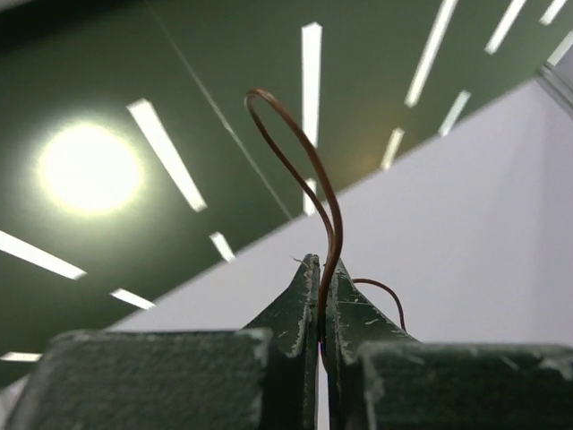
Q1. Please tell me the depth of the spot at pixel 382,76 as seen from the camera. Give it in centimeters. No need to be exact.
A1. Around 103 cm

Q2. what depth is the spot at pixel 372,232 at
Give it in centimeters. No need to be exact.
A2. Around 73 cm

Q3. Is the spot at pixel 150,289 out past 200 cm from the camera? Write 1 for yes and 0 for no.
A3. 0

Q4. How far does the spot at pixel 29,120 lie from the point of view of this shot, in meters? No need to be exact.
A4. Around 0.98 m

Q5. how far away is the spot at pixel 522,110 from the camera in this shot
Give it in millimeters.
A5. Around 807 mm

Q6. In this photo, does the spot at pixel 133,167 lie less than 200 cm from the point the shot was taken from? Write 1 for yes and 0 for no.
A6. 1

